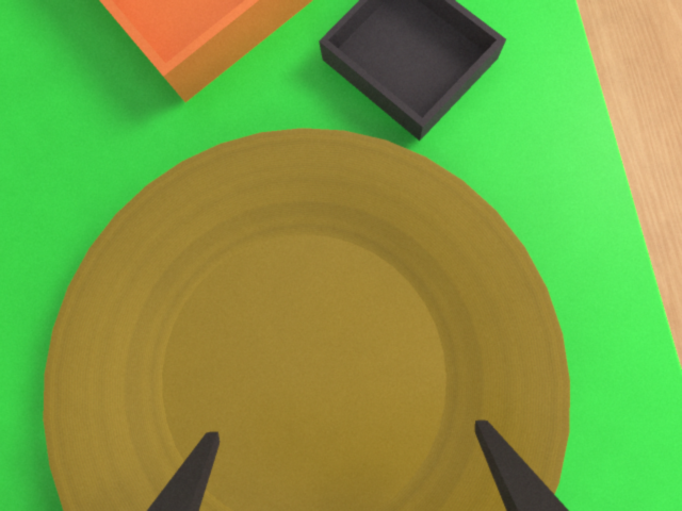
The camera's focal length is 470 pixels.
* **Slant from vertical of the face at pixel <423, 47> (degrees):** 90 degrees
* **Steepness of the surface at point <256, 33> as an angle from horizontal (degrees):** 90 degrees
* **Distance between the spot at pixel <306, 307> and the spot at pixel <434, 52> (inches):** 5.9 in
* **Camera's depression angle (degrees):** 80 degrees
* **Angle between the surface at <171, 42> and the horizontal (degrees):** 0 degrees
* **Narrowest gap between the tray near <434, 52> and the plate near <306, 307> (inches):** 0.5 in
